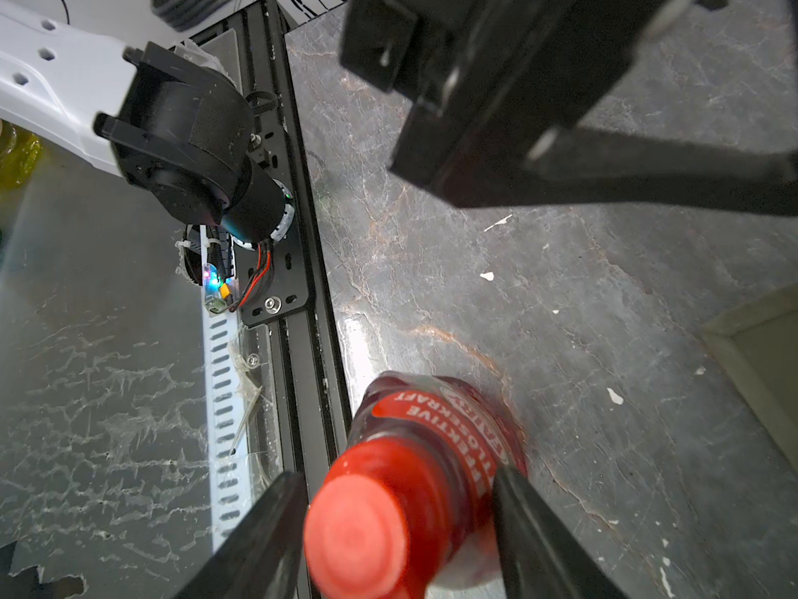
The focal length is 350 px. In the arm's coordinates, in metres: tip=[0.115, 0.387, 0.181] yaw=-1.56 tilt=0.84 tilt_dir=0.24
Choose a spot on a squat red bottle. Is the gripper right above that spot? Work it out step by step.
Squat red bottle: pixel (448, 424)
Going straight down, the gripper lands at: (399, 485)
Offset right in the image ≈ 0.013 m
Offset up in the image ≈ 0.015 m
Image right, in the arm's axes = (cos(yaw), sin(yaw)) = (cos(-1.56), sin(-1.56)) = (0.011, -1.000)
Image up, in the arm's axes = (-sin(yaw), cos(yaw)) = (1.000, 0.011)
Move = offset right · image right + offset up · image up = 0.013 · (0.011, -1.000) + 0.015 · (1.000, 0.011) = (0.015, -0.013) m
Goal = tip + move = (0.115, 0.387) + (0.015, -0.013) = (0.130, 0.374) m
Distance to move = √(0.015² + (-0.013)²) = 0.01985 m
Lined up (within 0.02 m)? 0.01985 < 0.02, so yes
